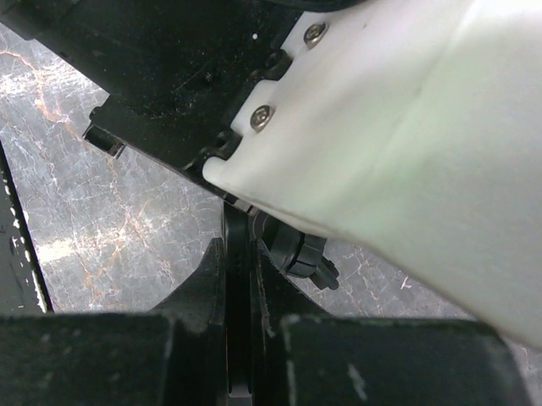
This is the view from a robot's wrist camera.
farther target (the point at (90, 212), the point at (229, 79))	the point at (90, 212)
the point at (305, 300) depth value	3.4 in
spatial distance the point at (90, 212) to the point at (229, 79)	12.4 in
depth to the point at (201, 130)	3.2 in
